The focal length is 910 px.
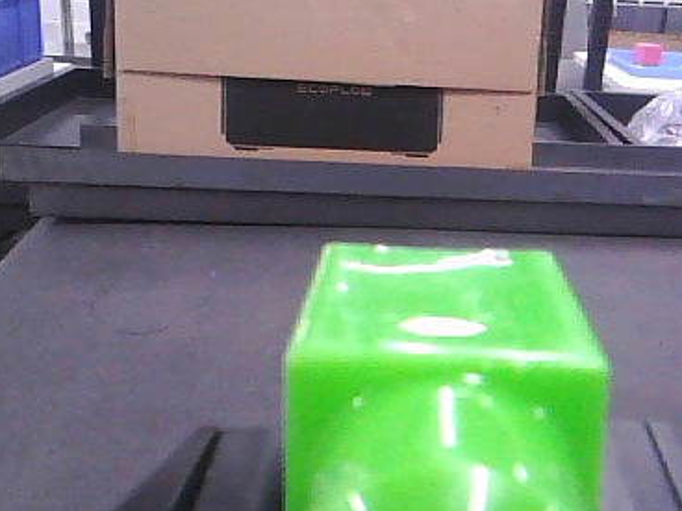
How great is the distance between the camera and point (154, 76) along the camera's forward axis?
98.3cm

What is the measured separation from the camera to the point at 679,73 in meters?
2.249

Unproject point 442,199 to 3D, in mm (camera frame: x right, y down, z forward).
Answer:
(112, -63, 1008)

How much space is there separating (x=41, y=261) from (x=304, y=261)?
254 mm

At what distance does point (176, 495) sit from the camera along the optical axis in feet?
0.324

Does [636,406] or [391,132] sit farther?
[391,132]

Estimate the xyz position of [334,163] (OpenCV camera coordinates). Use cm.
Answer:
(-0.7, -9.9, 98.7)

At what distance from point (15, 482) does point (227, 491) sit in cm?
54.2

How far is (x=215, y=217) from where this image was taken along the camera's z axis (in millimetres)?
1015

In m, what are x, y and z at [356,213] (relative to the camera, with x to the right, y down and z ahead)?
(0.017, -0.046, 1.014)

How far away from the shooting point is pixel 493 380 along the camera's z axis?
0.295 feet

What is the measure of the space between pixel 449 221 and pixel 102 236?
373mm

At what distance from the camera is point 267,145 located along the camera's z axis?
1.006m

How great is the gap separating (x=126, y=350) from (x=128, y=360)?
1.5cm

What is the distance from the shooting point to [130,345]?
762 mm

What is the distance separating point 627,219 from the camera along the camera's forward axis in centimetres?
102.0

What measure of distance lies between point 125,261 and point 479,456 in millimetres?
870

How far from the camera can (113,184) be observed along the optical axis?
993 millimetres

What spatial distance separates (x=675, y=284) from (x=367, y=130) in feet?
1.196

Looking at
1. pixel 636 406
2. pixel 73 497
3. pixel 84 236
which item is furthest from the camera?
pixel 84 236

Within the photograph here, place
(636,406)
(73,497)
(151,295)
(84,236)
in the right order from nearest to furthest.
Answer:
1. (73,497)
2. (636,406)
3. (151,295)
4. (84,236)

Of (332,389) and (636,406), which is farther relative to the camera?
(636,406)

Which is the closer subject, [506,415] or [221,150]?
[506,415]
